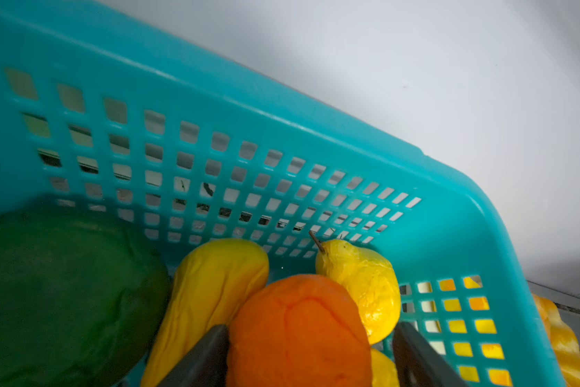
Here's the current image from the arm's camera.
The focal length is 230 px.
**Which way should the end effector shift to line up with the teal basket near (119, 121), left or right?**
left

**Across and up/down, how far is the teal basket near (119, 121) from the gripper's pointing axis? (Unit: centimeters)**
left: 6.6 centimeters / up: 7.5 centimeters

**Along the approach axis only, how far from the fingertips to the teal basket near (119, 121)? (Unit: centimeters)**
roughly 2.6 centimeters

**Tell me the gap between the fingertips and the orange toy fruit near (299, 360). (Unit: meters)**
roughly 0.027 meters

